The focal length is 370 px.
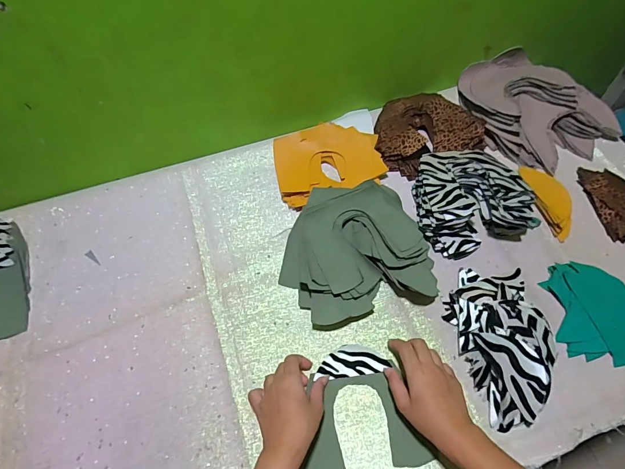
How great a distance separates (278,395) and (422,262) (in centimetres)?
27.8

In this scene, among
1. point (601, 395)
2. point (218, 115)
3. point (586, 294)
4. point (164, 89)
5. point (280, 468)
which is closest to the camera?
point (280, 468)

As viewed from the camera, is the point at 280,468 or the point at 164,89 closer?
the point at 280,468

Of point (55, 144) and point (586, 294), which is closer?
point (586, 294)

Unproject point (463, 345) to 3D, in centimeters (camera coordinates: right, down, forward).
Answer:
(20.1, 14.6, 47.9)

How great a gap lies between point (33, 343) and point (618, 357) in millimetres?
790

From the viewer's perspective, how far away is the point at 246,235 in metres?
0.609

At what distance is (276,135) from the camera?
2.301 feet

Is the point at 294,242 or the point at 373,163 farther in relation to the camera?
the point at 373,163

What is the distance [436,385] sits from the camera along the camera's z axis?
404mm

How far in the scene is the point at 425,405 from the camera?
1.314 feet

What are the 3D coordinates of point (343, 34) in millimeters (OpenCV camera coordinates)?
(52, -325, 599)

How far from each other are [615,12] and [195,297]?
0.993 m

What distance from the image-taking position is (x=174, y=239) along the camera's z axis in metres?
0.610

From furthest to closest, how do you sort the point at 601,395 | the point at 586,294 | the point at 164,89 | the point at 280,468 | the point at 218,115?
the point at 218,115
the point at 164,89
the point at 586,294
the point at 601,395
the point at 280,468

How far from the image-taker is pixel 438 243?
55.7 centimetres

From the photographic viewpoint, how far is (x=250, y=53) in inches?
22.57

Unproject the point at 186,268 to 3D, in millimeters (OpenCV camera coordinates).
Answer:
(-193, 53, 581)

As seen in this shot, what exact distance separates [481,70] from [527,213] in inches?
14.05

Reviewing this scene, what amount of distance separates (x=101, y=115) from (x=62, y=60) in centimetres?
9.5

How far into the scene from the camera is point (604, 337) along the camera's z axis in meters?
0.469

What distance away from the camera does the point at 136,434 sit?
0.470 metres

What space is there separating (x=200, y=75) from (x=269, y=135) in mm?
167
